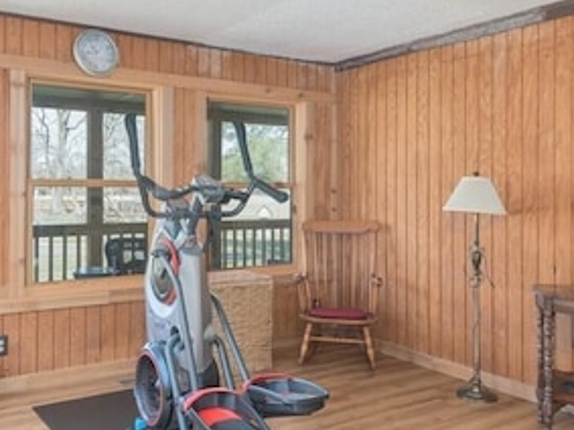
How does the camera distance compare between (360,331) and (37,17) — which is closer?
(37,17)

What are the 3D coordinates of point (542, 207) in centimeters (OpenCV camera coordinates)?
(164, -6, 400)

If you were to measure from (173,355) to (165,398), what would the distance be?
0.21 m

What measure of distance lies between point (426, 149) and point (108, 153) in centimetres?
248

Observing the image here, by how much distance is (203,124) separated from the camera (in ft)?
14.9

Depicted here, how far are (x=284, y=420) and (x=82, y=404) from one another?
1274 millimetres

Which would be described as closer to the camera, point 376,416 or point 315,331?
point 376,416

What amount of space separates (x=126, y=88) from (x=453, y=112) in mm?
2462

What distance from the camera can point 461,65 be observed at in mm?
4391

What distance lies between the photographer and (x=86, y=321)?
4046 millimetres

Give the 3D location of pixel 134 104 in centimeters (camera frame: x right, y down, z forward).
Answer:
(-119, -86, 429)

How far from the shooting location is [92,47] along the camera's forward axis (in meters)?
3.91

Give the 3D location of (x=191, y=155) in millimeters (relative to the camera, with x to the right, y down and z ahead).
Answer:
(-774, -482, 4477)

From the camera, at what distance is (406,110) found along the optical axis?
4802 mm

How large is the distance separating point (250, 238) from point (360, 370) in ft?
4.76

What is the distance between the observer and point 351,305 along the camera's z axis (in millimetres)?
5269

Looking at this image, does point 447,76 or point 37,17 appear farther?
point 447,76

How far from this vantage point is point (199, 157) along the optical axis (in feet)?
14.8

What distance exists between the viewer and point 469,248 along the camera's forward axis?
4.42m

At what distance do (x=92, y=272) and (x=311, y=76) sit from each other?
2.61m

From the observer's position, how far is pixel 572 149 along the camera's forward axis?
3.82m
